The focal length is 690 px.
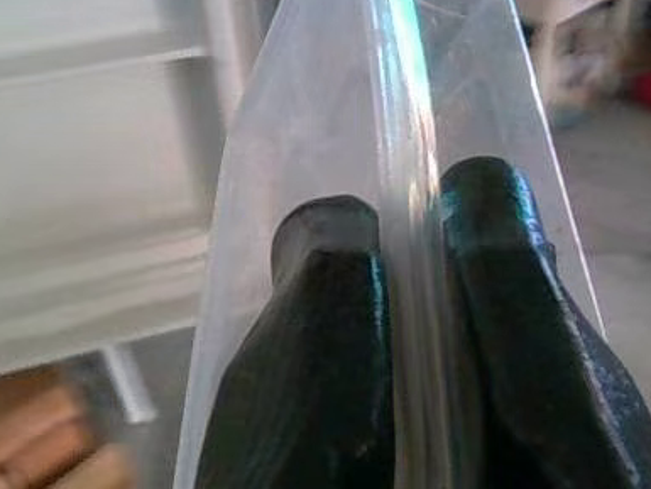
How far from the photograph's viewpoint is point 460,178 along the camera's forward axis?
0.091 m

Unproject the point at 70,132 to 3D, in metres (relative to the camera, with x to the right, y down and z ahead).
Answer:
(-0.269, -0.119, 0.725)

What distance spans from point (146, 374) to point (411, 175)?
1.060m

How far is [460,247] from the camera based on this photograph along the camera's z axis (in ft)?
0.260

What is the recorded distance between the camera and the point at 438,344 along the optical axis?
74 mm

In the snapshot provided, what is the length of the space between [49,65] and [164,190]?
20.2 centimetres

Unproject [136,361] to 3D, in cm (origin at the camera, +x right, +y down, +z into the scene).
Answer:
(-29.6, 18.1, 110.9)

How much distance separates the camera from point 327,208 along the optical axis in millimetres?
89

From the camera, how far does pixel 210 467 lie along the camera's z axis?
0.208 feet

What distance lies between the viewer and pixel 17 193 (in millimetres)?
751

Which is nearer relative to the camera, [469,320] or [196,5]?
[469,320]

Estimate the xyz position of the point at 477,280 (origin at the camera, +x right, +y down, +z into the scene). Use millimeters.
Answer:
(16, 4, 73)

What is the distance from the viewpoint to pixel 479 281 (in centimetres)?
7.3

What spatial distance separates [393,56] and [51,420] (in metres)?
0.893

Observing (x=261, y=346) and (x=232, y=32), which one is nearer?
(x=261, y=346)

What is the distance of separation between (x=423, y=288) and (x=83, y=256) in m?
0.791

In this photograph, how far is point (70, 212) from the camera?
0.782 meters

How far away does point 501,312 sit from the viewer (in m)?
0.068

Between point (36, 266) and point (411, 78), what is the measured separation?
760 mm

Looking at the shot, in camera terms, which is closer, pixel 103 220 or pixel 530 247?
pixel 530 247

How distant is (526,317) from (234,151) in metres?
0.136
